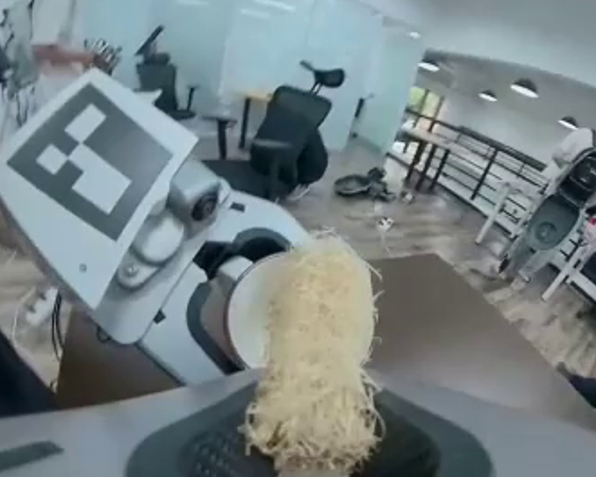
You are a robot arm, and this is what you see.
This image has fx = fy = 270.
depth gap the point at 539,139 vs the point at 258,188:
2.68 meters
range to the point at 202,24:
2.96 meters
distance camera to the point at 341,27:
3.51 meters
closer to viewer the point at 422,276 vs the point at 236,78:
the point at 422,276
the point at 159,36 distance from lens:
2.87 meters
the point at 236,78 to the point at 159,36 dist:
1.18 meters
